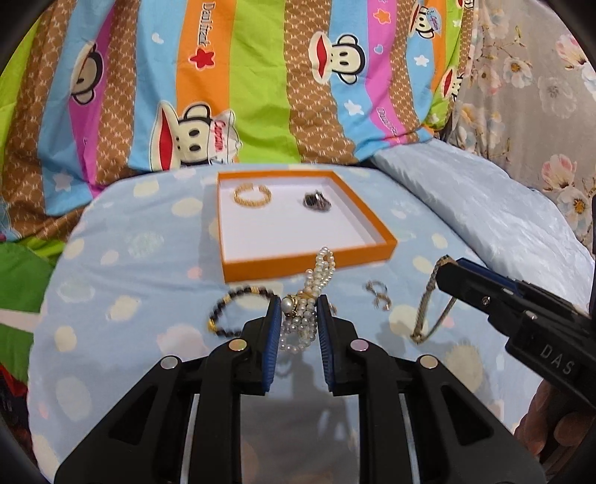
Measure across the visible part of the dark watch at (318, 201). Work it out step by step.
Physical size ≈ 4.4 cm
Edges: (304, 197), (331, 205)
Size in pixels = √((331 - 304)² + (205 - 197)²) = 28 px
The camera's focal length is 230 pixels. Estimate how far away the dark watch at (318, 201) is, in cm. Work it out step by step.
Depth = focal length · physical size / size in pixels = 230 · 4.4 / 28 = 36.1 cm
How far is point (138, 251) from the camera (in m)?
0.239
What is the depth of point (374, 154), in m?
0.546
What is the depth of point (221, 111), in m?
0.451
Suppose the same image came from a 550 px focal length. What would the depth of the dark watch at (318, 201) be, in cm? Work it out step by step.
Depth = focal length · physical size / size in pixels = 550 · 4.4 / 28 = 86.4 cm
